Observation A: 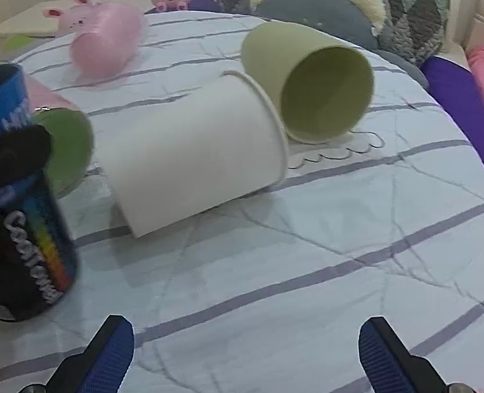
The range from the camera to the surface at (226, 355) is 144 mm.
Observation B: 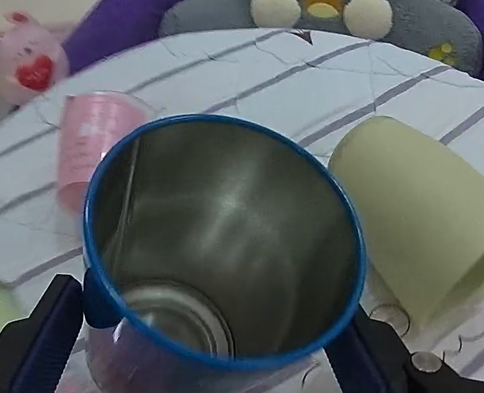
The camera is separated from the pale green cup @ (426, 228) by 173 mm.
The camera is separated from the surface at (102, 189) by 89 mm.
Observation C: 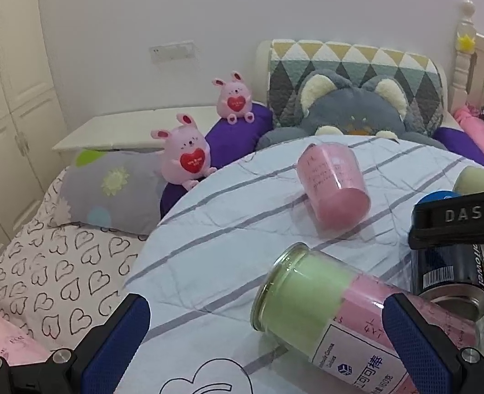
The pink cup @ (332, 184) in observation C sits 238 mm from the camera.
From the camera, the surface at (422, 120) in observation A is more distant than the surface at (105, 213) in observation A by 90 mm.
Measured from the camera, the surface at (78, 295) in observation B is 101 mm away.
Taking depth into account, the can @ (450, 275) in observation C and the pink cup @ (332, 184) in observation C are 129 mm apart.
